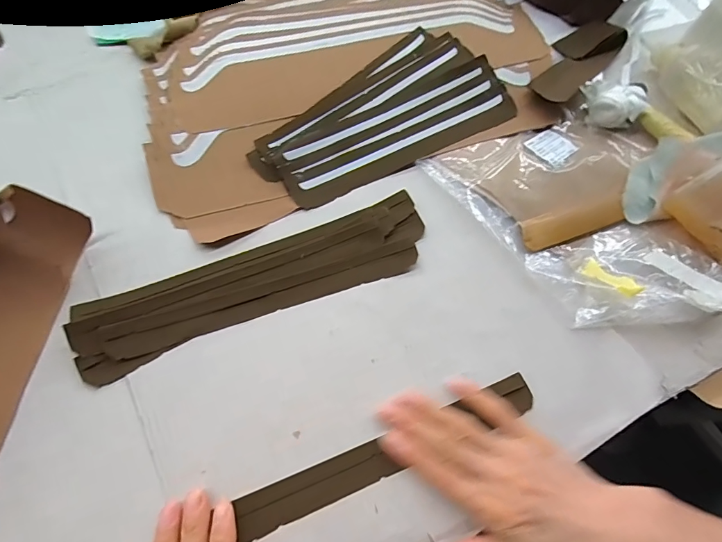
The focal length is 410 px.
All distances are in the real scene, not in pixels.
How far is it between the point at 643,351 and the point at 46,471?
18.01 inches

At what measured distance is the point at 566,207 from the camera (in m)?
0.391

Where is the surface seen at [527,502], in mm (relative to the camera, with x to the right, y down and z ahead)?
(107, 148, 261)

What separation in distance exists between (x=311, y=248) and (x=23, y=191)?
225mm

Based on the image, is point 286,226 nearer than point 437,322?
No

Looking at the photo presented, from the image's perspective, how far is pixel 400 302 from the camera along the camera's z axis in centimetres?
34.8

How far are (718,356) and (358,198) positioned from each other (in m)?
0.341

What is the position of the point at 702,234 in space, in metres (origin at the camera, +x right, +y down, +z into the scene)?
(0.311, -0.033, 0.372)

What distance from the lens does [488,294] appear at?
0.353m

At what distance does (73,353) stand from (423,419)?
26.5 centimetres

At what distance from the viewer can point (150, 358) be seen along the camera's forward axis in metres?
0.317

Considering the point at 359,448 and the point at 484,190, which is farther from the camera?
the point at 484,190

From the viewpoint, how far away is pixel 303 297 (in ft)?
1.154

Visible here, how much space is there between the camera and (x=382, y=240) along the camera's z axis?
1.213 ft

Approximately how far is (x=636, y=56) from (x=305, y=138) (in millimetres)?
404

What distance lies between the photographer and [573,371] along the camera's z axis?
32.9cm

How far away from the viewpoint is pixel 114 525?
0.270 metres

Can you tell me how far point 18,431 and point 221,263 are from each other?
0.184 metres

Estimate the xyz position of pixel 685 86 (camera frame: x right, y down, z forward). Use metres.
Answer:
(0.366, -0.208, 0.461)

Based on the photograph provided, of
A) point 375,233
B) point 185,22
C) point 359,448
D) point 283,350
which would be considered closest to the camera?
point 359,448

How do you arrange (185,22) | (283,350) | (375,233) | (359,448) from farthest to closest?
(185,22)
(375,233)
(283,350)
(359,448)

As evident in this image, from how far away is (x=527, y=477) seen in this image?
268 millimetres

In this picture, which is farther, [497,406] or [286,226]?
[286,226]
